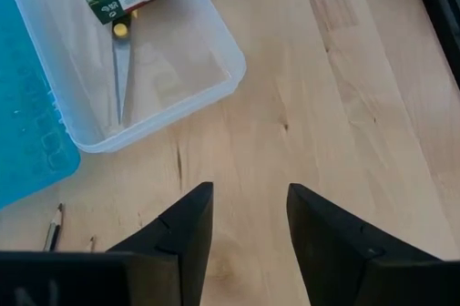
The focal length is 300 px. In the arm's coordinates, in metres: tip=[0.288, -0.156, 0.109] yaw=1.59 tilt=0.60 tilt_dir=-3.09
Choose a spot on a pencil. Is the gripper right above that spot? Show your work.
Pencil: pixel (54, 231)
Going straight down, the gripper lands at: (242, 209)
Offset right in the picture ≈ -0.141 m
Offset up in the picture ≈ -0.016 m
Picture right, in the arm's axes = (cos(yaw), sin(yaw)) = (cos(1.59), sin(1.59)) = (-0.019, 1.000)
Picture up, in the arm's axes = (-sin(yaw), cos(yaw)) = (-1.000, -0.019)
Move = offset right × picture right + offset up × picture up = -0.141 × (-0.019, 1.000) + (-0.016) × (-1.000, -0.019) = (0.019, -0.141) m
Goal = tip + move = (0.288, -0.156) + (0.019, -0.141) = (0.307, -0.297) m
Distance to move = √(0.019² + (-0.141)²) = 0.142 m
Lined up (within 0.02 m)? 0.142 ≥ 0.02, so no
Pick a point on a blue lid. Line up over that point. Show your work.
Blue lid: pixel (4, 150)
Going straight down, the gripper lands at: (242, 209)
Offset right in the picture ≈ -0.185 m
Offset up in the picture ≈ 0.045 m
Picture right, in the arm's axes = (cos(yaw), sin(yaw)) = (cos(1.59), sin(1.59)) = (-0.019, 1.000)
Picture up, in the arm's axes = (-sin(yaw), cos(yaw)) = (-1.000, -0.019)
Move = offset right × picture right + offset up × picture up = -0.185 × (-0.019, 1.000) + 0.045 × (-1.000, -0.019) = (-0.041, -0.186) m
Goal = tip + move = (0.288, -0.156) + (-0.041, -0.186) = (0.247, -0.342) m
Distance to move = √((-0.041)² + (-0.186)²) = 0.190 m
Lined up before the move (within 0.02 m)? 0.190 ≥ 0.02, so no
